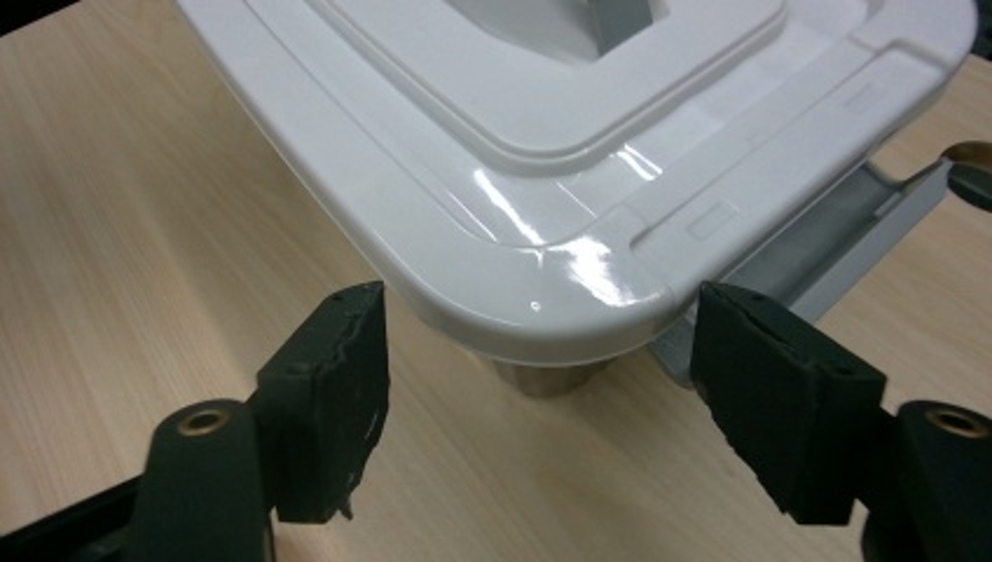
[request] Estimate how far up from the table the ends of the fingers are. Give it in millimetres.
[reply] The fingertips are 119 mm off the table.
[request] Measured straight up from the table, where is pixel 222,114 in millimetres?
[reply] Relative to the table, the height of pixel 222,114 is 0 mm.
